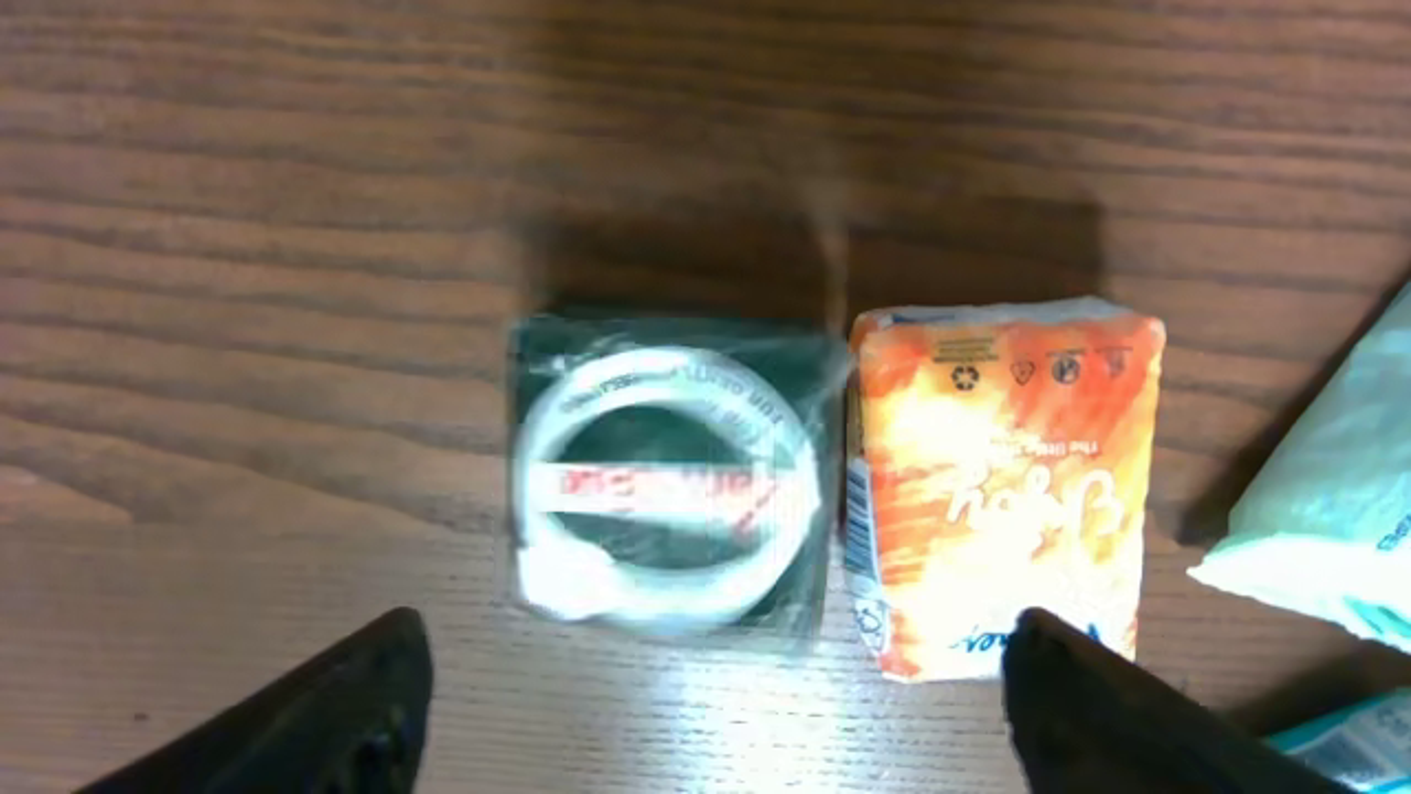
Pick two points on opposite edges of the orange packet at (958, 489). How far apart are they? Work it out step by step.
True span ≈ 5.4 cm
Edges: (846, 487), (1146, 493)
Span in pixels = √((1146 - 846)² + (493 - 487)²) = 300 px
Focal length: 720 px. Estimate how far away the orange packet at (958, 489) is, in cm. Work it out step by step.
Depth = focal length × true span / span in pixels = 720 × 5.4 / 300 = 13.0 cm
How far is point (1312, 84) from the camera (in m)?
0.141
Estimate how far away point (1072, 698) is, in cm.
7.3
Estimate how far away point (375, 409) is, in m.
0.160
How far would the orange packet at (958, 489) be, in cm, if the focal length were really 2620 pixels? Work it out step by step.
Depth = focal length × true span / span in pixels = 2620 × 5.4 / 300 = 47.2 cm
